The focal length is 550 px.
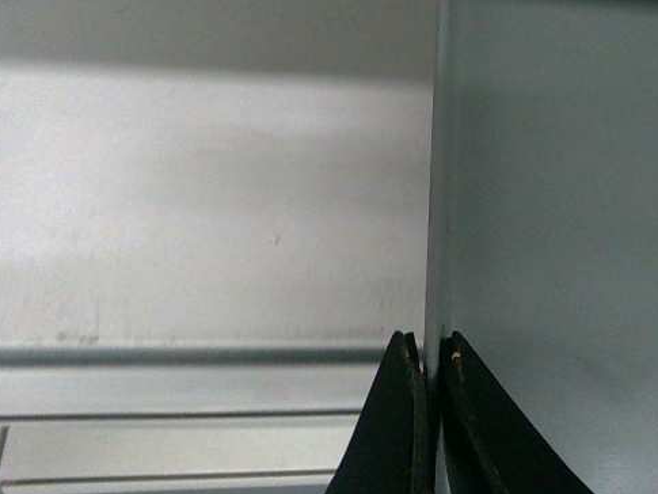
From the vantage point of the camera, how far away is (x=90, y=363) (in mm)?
197

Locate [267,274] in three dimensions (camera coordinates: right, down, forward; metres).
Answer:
(-0.022, 0.010, 0.207)

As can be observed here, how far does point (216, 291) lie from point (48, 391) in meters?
0.064

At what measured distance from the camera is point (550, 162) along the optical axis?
0.382 feet

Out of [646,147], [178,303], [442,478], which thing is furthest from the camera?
[178,303]

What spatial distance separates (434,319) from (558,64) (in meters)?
0.066

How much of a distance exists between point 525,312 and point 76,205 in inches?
6.83

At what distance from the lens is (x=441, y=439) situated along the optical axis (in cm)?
9.1

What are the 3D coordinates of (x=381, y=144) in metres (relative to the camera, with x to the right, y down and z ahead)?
(0.022, -0.043, 0.227)

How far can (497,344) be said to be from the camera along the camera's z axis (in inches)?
4.37

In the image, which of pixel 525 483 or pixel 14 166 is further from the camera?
pixel 14 166

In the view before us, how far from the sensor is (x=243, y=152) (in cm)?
22.4

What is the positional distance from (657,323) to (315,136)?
152mm

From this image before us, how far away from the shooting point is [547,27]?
0.120m

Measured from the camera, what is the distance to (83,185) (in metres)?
0.217

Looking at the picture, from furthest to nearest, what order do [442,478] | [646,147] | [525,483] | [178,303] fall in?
1. [178,303]
2. [646,147]
3. [442,478]
4. [525,483]

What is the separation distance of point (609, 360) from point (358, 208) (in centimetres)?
12.5

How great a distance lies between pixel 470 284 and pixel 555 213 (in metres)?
0.024

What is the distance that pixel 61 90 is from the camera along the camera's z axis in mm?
233

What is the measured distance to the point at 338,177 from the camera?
0.726ft

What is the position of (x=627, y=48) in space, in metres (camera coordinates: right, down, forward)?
(0.071, -0.047, 0.123)

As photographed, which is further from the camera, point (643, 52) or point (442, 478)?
point (643, 52)

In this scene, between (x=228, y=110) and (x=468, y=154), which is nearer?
(x=468, y=154)
